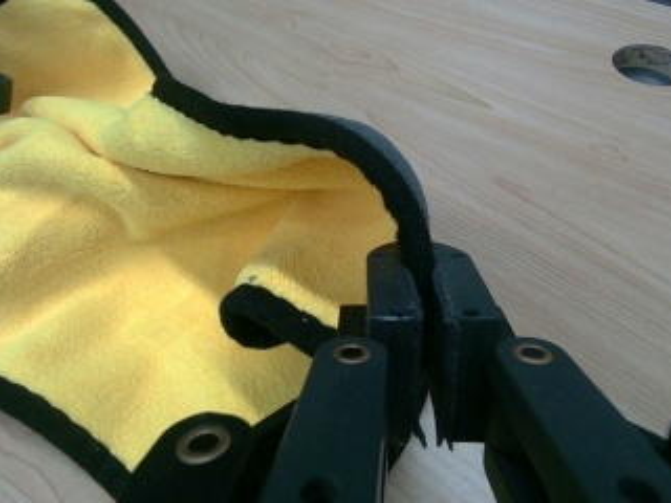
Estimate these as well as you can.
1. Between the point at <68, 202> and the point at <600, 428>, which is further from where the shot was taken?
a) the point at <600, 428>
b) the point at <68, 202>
b)
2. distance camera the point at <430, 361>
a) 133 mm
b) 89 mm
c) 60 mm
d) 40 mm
b)
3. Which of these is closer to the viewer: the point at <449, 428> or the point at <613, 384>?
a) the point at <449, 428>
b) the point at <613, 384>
a)
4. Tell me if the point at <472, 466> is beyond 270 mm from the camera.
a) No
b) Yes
a)
